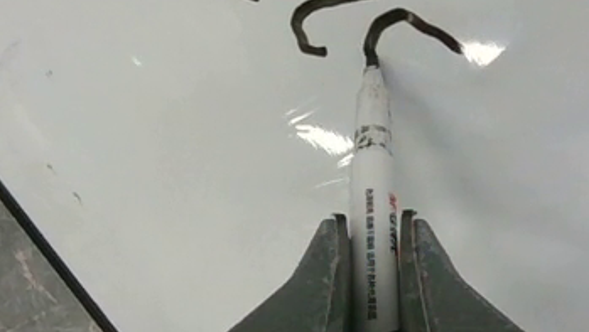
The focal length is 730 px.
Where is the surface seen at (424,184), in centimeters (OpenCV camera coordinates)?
(3.4, 0.5, 18.8)

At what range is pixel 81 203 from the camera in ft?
0.84

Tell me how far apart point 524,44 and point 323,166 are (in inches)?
2.61

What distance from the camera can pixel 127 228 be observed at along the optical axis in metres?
0.25

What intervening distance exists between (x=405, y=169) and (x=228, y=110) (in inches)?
2.16

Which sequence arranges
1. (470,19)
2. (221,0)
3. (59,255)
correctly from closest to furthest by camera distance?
(470,19), (221,0), (59,255)

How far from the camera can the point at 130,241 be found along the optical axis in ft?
0.83

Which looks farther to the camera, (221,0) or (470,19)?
(221,0)

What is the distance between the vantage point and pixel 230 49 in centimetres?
20.3

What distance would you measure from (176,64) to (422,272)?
0.13m

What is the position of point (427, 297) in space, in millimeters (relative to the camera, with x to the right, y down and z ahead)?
(18, 17, 96)

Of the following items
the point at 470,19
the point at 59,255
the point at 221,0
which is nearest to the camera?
the point at 470,19

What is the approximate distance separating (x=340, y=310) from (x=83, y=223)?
0.18 metres

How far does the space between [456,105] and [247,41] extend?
60 mm

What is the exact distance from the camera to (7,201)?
0.882ft

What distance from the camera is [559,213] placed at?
0.565 ft

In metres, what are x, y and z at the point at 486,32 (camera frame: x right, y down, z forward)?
(0.045, -0.031, 0.165)

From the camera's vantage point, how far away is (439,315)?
9.0cm

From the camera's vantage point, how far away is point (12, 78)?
25.0 cm

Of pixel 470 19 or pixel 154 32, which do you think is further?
pixel 154 32

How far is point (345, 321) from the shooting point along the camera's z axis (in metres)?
0.09

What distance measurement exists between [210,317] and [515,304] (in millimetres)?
105
